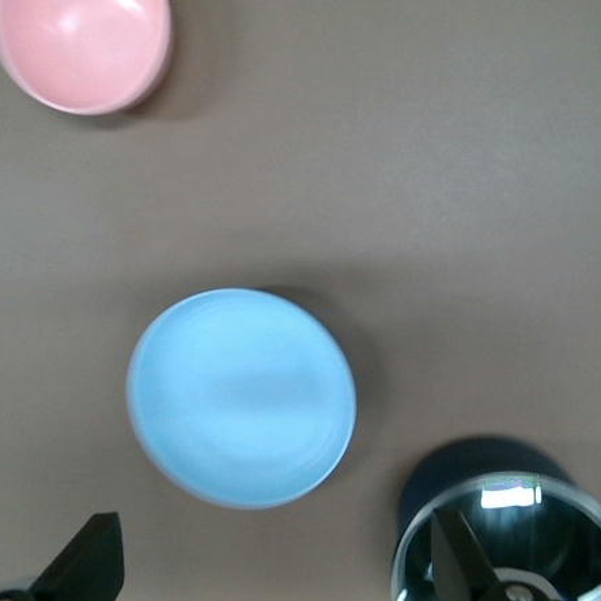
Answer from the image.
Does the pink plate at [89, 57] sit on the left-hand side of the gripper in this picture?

Yes.

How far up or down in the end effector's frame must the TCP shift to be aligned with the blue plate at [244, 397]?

Down 0.039 m.

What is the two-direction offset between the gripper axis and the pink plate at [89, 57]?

Left 0.172 m, then up 0.252 m.

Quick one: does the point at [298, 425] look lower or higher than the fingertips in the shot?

Higher.

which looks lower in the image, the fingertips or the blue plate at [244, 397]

The fingertips.

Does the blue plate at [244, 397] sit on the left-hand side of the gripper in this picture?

Yes.

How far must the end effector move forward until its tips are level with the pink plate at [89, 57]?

0.302 m.

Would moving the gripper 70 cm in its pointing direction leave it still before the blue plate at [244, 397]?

No.

